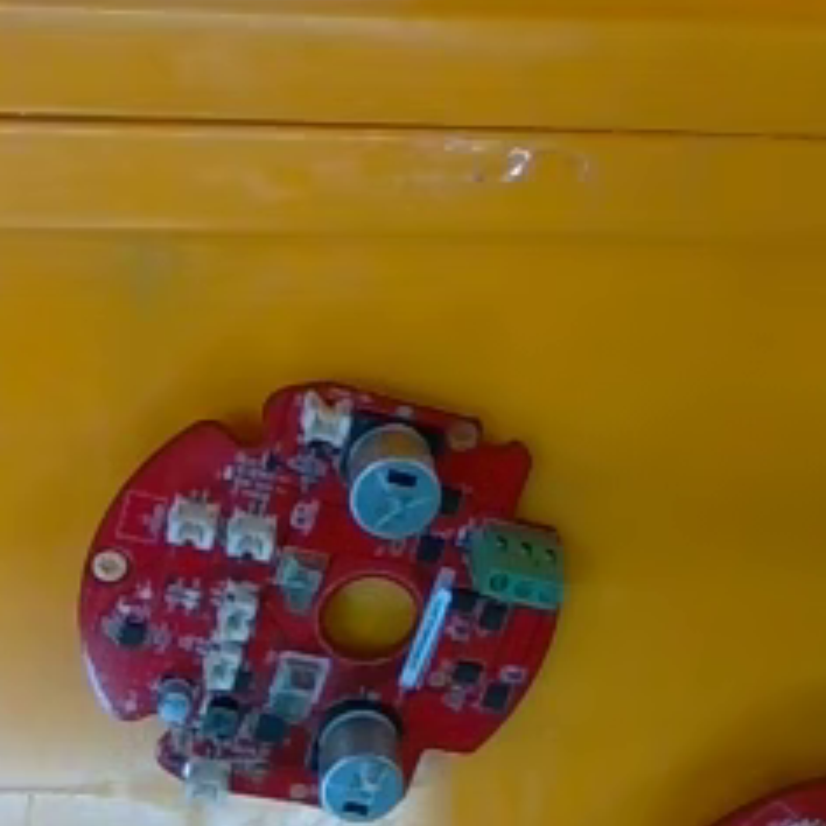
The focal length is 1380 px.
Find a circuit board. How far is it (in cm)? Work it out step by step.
Pixel: (211, 589)
Edges: (83, 628), (556, 553)
Apparent span = √((556 - 83)² + (628 - 553)²) = 479 px
True span ≈ 9.1 cm
Depth = focal length · true span / apparent span = 1380 · 9.1 / 479 = 26.2 cm
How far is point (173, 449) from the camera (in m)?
0.250
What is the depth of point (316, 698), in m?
0.272
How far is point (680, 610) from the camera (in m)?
0.281
